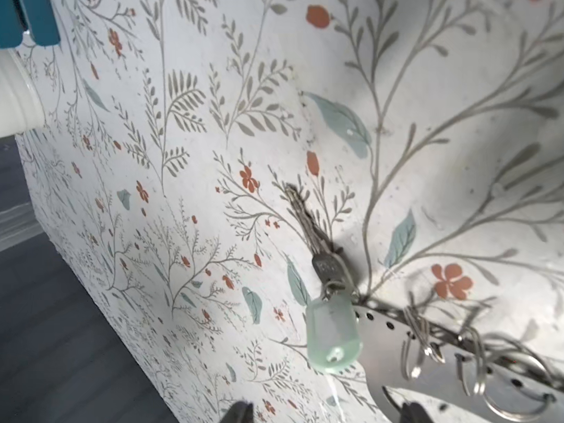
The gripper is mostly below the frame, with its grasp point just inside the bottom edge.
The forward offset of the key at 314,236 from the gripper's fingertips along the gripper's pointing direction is 8.3 cm.
